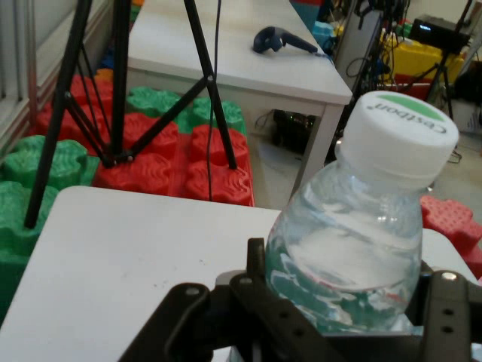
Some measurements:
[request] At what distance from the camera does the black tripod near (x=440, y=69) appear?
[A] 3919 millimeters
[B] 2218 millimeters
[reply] B
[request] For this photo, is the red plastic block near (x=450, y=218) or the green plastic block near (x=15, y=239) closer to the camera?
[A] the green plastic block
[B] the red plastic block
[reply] A
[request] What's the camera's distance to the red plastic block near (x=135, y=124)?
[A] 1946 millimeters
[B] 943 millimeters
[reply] B
